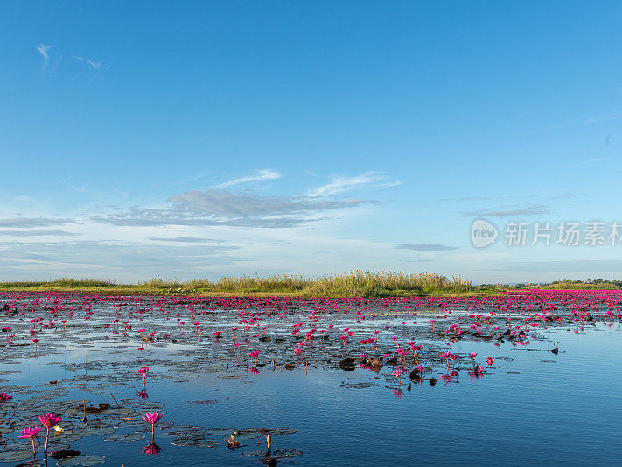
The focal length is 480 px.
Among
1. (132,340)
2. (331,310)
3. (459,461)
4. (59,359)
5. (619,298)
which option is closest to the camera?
(459,461)

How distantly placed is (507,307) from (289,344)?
67.0 ft

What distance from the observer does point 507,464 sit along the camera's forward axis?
5.19 m

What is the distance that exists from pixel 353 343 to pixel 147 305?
799 inches

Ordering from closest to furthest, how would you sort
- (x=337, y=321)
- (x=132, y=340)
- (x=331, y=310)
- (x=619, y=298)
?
(x=132, y=340), (x=337, y=321), (x=331, y=310), (x=619, y=298)

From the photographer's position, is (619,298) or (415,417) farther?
(619,298)

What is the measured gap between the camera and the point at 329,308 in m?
27.3

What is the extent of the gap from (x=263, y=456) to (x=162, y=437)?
1.40 meters

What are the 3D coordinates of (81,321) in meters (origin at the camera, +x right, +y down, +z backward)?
(-9.78, 3.79, -20.38)

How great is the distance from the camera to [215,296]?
127ft

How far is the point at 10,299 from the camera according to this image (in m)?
36.5

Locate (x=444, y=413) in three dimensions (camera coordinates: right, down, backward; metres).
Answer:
(1.95, 2.63, -6.90)

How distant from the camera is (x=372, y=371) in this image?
32.1 ft

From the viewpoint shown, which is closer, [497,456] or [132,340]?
[497,456]

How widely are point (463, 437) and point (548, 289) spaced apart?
59.1 m

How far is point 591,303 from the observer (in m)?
32.5

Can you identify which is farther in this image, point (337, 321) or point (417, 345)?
point (337, 321)

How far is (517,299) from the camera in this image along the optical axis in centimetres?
3503

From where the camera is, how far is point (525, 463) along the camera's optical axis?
523cm

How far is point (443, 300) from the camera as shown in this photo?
115ft

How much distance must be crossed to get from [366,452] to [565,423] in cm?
310

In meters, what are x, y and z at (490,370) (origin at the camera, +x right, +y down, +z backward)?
(3.80, 2.90, -10.04)

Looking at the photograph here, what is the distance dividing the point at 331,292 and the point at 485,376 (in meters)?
28.4
